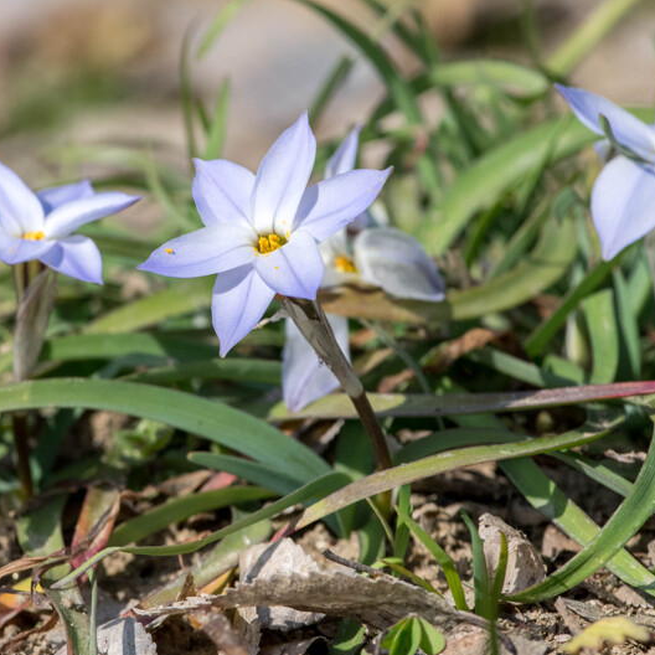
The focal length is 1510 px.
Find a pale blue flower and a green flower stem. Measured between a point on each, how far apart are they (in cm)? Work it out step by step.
Pale blue flower: pixel (356, 268), depth ≈ 22.6 cm
Green flower stem: pixel (29, 347), depth ≈ 22.3 cm
Offset across the image ≈ 5.0 cm
Depth offset = 22.6 − 22.3 = 0.3 cm
Total distance = √(offset across the image² + depth offset²) = √(5.0² + 0.3²) = 5.0 cm
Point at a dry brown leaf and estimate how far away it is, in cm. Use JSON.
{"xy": [331, 598], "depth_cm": 20.8}
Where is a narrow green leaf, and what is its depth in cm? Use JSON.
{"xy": [62, 398], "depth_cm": 22.2}
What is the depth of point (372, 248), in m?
0.22
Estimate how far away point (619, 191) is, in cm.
19.6
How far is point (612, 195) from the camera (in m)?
0.20
